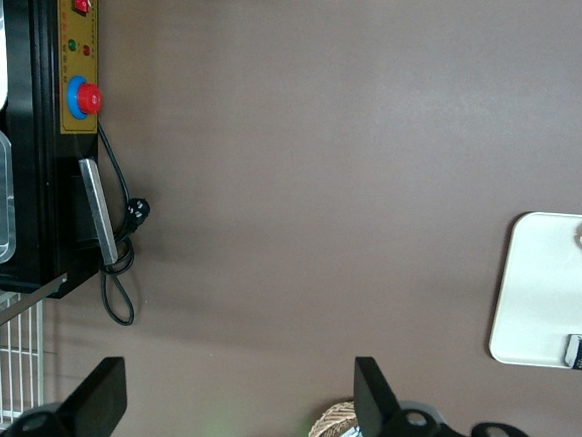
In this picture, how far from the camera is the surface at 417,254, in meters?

Estimated at 0.615 meters.

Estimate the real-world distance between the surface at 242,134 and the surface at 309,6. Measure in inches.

7.9 inches or so.

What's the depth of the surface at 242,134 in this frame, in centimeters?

Depth: 58.6 centimeters.

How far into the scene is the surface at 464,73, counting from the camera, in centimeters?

The camera is 56.1 centimeters from the surface at 464,73.

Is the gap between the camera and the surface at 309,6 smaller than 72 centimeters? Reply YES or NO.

YES

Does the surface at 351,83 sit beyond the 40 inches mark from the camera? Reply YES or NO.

NO

